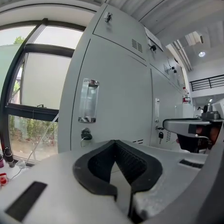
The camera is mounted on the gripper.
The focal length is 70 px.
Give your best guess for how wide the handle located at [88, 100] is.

Maybe 1.6 inches.

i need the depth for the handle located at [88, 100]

Looks like 6.8 inches.

